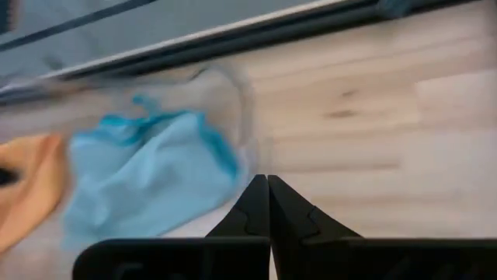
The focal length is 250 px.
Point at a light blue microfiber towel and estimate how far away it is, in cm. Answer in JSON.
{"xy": [154, 164], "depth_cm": 24.4}
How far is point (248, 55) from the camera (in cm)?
27.4
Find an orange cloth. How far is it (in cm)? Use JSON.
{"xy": [32, 155], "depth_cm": 33.6}
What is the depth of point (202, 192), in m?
0.25
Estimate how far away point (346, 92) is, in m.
0.23
